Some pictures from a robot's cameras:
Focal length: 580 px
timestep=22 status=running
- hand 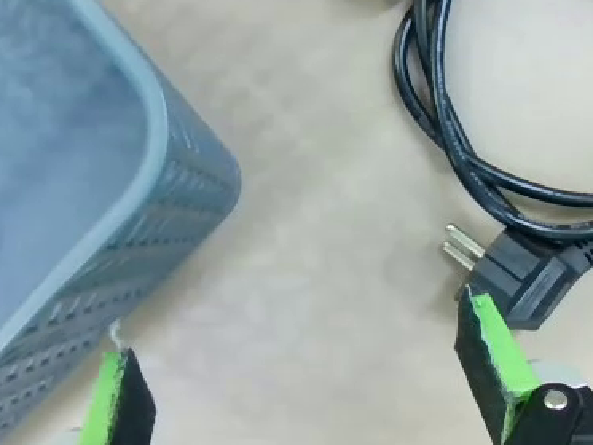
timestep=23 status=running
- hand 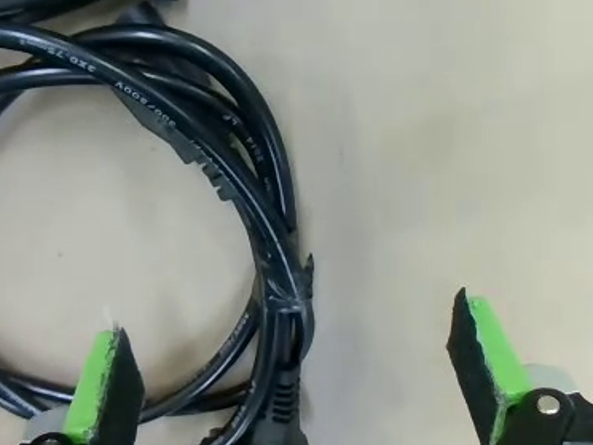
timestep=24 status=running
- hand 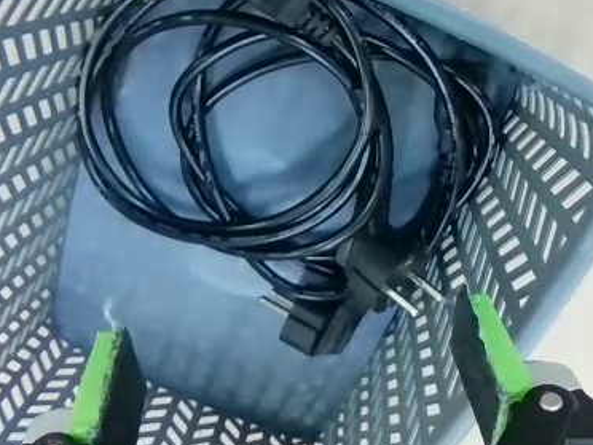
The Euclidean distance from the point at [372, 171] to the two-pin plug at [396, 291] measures 6 centimeters.
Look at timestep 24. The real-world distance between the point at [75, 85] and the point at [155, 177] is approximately 7 centimeters.
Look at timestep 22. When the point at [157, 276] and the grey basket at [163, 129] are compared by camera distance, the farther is the point at [157, 276].
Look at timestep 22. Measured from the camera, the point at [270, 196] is 25 centimeters away.
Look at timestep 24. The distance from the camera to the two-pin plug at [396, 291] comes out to 27 centimeters.
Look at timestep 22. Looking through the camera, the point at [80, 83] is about 26 centimeters away.
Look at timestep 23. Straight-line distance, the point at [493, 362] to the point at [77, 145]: 13 centimeters.
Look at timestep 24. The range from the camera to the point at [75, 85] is 27 centimeters.
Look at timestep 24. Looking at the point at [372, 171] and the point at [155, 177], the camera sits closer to the point at [372, 171].
